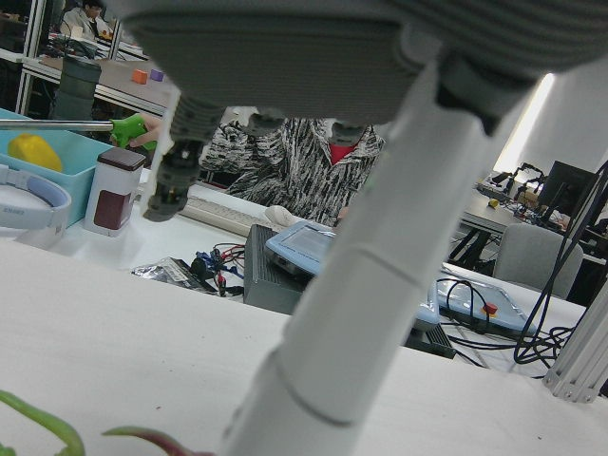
Camera-to-surface at (185,225) range?

86.8 cm

what is distance of the surface at (441,141) to the camera

6.8 cm

Can you tell how far the surface at (31,369) is from the camera?

33.1 cm

